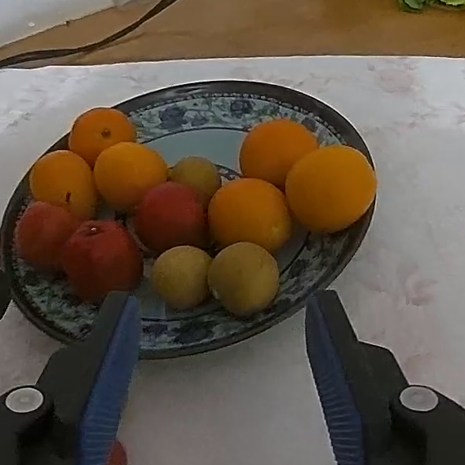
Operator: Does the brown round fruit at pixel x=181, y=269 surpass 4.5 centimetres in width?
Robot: no
